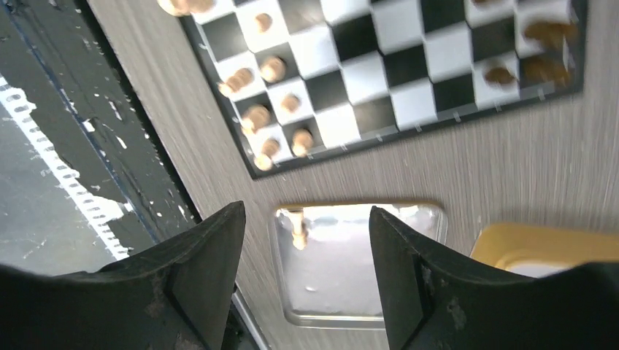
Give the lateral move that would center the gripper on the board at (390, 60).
Right: 6.3 centimeters.
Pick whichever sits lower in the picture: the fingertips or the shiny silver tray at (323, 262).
The shiny silver tray at (323, 262).
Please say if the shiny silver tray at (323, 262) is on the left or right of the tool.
Right.
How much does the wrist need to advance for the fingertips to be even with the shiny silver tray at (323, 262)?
About 7.3 centimeters.
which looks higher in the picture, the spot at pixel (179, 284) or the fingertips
The fingertips.
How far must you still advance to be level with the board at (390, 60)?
About 14.1 centimeters.
